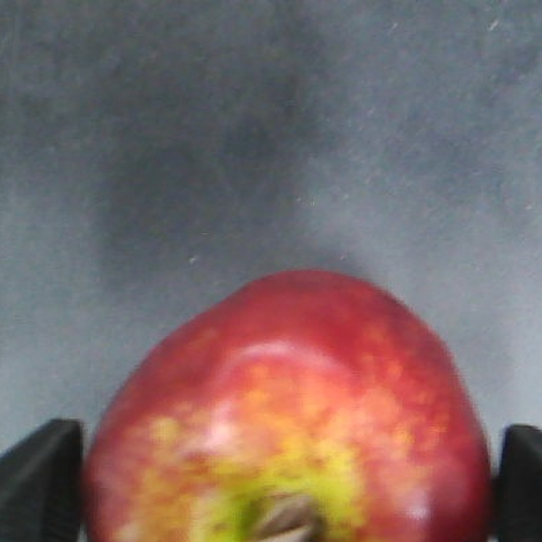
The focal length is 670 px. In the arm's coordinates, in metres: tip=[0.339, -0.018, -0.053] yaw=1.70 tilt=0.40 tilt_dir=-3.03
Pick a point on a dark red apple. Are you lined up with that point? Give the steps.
Dark red apple: at (286, 480)
Going straight down, the gripper lands at: (297, 472)
Offset right in the image ≈ -0.003 m
Offset up in the image ≈ 0.003 m
Image right, in the arm's axes = (cos(yaw), sin(yaw)) = (cos(1.70), sin(1.70)) = (-0.129, 0.992)
Image up, in the arm's axes = (-sin(yaw), cos(yaw)) = (-0.992, -0.129)
Move = offset right × image right + offset up × image up = -0.003 × (-0.129, 0.992) + 0.003 × (-0.992, -0.129) = (-0.003, -0.003) m
New position = tip + move = (0.339, -0.018) + (-0.003, -0.003) = (0.336, -0.021) m
Distance to move = √((-0.003)² + (-0.003)²) = 0.004 m
Lined up (within 0.02 m)? 0.004 < 0.02, so yes
